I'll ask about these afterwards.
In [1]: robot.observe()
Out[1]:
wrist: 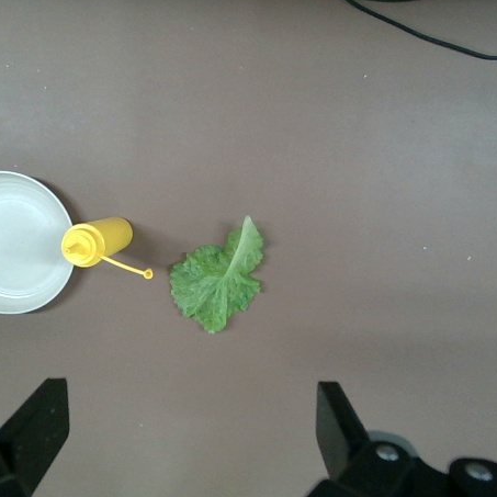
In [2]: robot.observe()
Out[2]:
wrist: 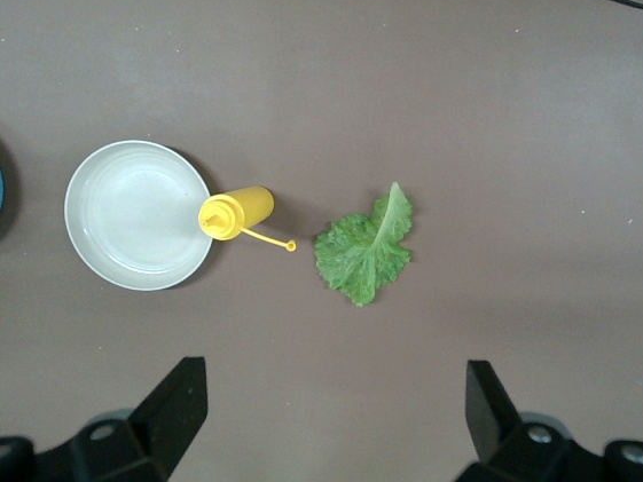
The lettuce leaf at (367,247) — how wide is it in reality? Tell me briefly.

141 millimeters wide.

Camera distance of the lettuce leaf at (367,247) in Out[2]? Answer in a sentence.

I'd estimate 580 millimeters.

